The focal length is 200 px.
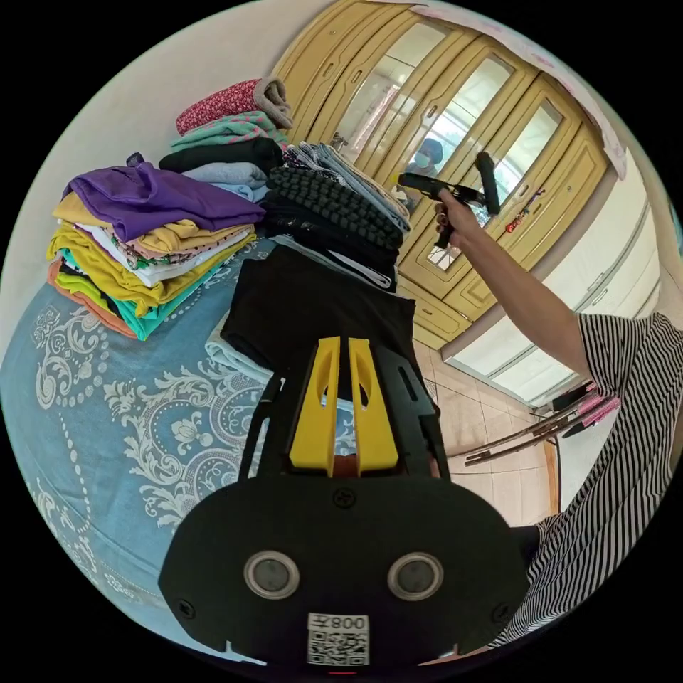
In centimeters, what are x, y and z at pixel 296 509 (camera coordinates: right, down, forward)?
(-1.3, 4.5, 4.4)

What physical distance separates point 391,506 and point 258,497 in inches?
1.50

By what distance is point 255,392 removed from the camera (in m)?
0.164

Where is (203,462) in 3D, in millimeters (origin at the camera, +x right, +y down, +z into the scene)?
(-109, 88, 116)

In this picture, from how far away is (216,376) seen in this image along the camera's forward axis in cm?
15.6

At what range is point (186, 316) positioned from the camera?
173 mm

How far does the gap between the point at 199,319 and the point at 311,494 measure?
205mm

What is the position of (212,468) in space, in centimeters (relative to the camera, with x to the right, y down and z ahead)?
(-10.1, 9.2, 11.7)

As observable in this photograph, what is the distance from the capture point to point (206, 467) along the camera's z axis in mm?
115

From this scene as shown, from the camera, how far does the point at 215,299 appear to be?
19.6cm

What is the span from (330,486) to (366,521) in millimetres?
15

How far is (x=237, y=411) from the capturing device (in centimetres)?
15.0

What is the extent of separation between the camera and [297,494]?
4.8 centimetres

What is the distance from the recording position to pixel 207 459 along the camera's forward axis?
0.119 metres

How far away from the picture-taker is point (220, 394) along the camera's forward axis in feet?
0.493
